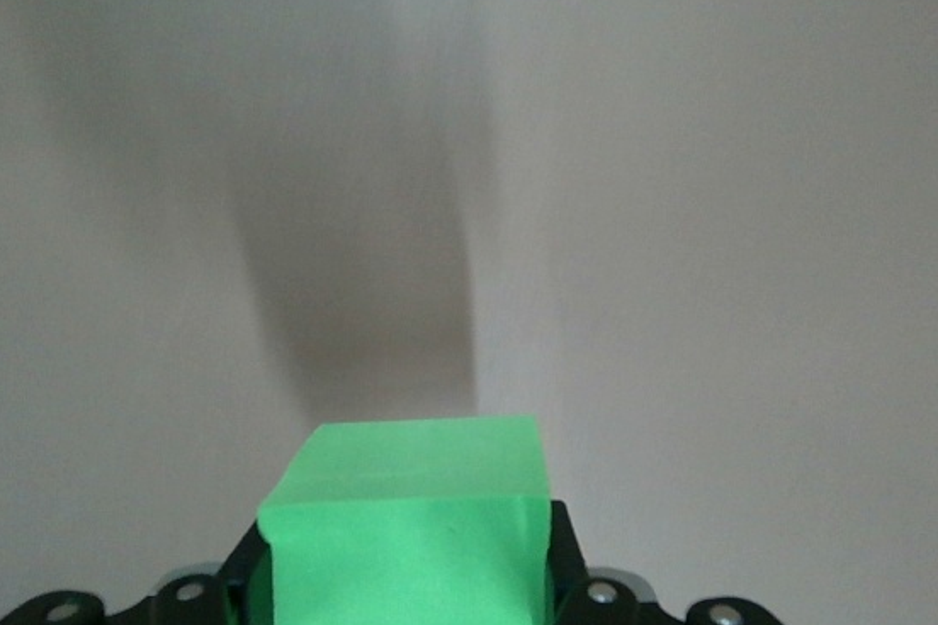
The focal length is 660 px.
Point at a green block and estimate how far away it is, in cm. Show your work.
Position in the image: (405, 529)
Endpoints: (274, 564), (544, 564)
Span in the image = 544 - 274 = 270 px
Actual span ~ 5.4 cm
Distance = focal length * actual span / span in the image = 660 * 5.4 / 270 = 13.2 cm
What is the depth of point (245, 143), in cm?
22.6
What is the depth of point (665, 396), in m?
0.261
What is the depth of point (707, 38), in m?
0.231
